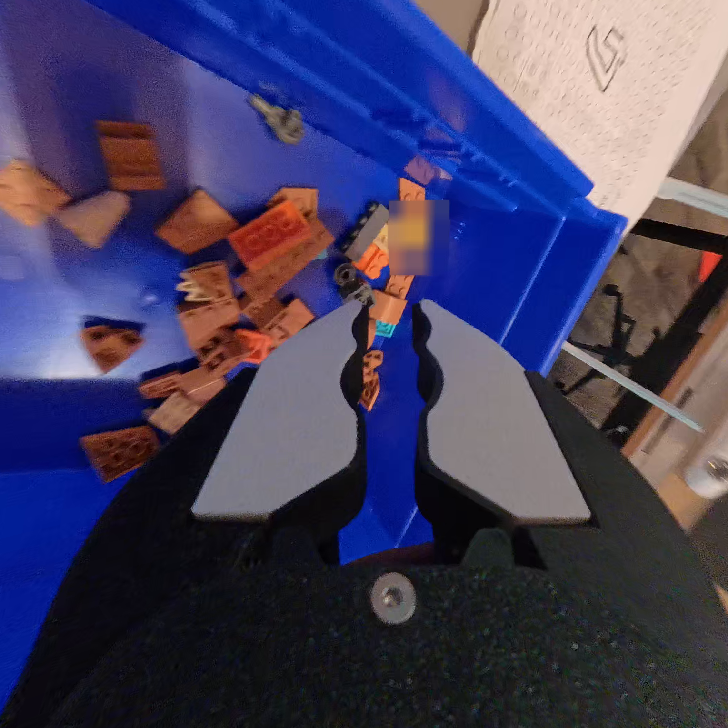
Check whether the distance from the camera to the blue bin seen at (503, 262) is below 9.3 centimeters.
no
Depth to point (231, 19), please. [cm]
Around 9.7 centimeters.
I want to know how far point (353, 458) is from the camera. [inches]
2.9 inches, roughly.
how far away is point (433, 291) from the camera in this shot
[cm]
The depth is 21.9 centimeters.
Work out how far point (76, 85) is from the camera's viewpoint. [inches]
Approximately 5.0 inches.
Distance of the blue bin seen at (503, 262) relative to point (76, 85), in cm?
Roughly 18.0 centimeters in a straight line.
